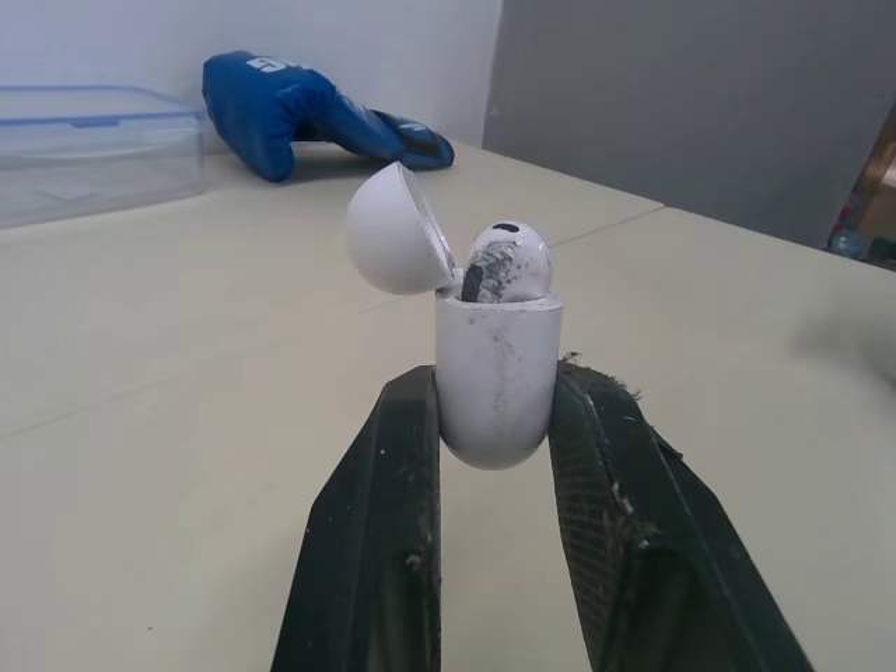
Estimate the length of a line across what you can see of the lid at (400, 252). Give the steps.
True size ≈ 1.9 cm
Opposite edges: (366, 180), (419, 293)
Apparent size = √((419 - 366)² + (293 - 180)²) = 125 px
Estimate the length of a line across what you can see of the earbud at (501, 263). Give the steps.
True size ≈ 1.3 cm
Opposite edges: (468, 263), (550, 263)
Apparent size = 550 - 468 = 82 px
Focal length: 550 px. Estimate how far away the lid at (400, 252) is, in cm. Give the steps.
Distance = focal length × true size / apparent size = 550 × 1.9 / 125 = 8.4 cm
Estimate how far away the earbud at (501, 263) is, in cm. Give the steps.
Distance = focal length × true size / apparent size = 550 × 1.3 / 82 = 8.7 cm
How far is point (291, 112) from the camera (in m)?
0.566
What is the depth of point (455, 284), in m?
0.086
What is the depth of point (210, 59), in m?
0.611
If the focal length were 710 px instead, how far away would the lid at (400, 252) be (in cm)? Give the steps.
Distance = focal length × true size / apparent size = 710 × 1.9 / 125 = 10.8 cm
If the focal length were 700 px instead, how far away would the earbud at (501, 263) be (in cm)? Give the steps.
Distance = focal length × true size / apparent size = 700 × 1.3 / 82 = 11.1 cm
